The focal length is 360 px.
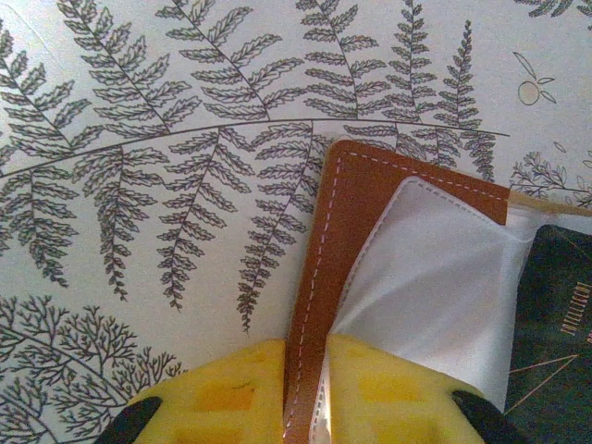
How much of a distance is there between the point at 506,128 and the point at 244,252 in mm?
91

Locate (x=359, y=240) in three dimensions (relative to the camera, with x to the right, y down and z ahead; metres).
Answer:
(0.016, 0.005, 0.096)

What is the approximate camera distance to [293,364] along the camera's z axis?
9.3 cm

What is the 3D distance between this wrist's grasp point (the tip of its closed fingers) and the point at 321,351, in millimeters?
4

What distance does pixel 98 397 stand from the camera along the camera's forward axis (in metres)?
0.083

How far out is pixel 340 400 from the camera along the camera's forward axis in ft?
0.206

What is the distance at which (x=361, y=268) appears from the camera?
96 mm

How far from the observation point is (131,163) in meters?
0.084

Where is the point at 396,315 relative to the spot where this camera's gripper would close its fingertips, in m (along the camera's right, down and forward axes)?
(0.025, -0.009, 0.004)

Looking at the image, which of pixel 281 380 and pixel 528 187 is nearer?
pixel 281 380

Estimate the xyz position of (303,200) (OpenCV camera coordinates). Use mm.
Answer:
(1, -6, 96)

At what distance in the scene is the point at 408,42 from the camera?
0.340 feet

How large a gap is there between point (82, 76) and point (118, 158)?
0.020 m

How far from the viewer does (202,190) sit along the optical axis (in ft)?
0.291

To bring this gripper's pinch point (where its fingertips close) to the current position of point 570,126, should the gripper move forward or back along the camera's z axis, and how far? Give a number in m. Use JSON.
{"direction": "forward", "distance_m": 0.027}

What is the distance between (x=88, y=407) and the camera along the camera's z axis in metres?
0.083

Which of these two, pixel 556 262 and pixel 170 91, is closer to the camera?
pixel 170 91

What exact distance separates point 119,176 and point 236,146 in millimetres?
28

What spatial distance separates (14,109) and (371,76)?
3.42 inches

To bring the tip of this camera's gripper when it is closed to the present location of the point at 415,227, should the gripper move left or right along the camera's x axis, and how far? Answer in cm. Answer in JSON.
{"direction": "right", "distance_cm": 3.1}

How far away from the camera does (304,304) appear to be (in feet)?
0.308

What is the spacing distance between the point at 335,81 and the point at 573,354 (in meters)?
0.109

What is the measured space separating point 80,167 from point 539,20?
0.143m

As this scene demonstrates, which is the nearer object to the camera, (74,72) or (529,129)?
(74,72)

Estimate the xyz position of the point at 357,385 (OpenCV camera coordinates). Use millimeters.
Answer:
(11, 30, 67)
